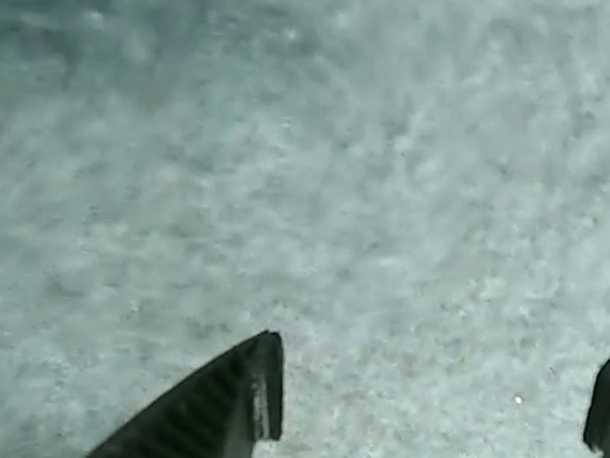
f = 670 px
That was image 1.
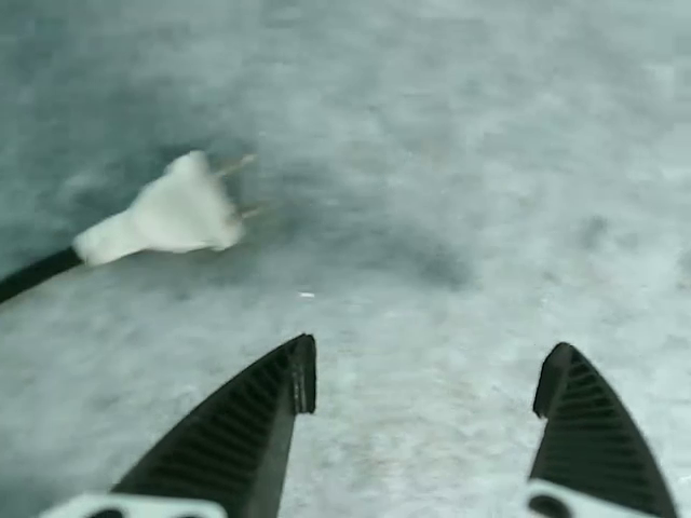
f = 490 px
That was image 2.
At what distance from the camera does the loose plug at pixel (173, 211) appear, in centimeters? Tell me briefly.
Depth: 12.9 centimetres.
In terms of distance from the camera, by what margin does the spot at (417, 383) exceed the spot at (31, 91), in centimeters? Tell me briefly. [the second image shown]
3.4 centimetres behind.
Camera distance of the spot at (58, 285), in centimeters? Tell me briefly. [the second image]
That's 13.4 centimetres.
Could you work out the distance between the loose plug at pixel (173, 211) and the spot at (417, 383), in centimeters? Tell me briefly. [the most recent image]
It comes to 8.7 centimetres.
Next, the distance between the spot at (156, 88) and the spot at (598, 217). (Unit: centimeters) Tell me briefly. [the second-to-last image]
It comes to 13.1 centimetres.
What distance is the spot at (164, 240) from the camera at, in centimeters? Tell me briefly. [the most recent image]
13.1 centimetres, roughly.
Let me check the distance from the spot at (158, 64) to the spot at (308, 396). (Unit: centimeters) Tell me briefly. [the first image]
That's roughly 10.8 centimetres.
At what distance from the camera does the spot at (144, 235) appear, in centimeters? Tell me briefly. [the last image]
Looks like 13.0 centimetres.
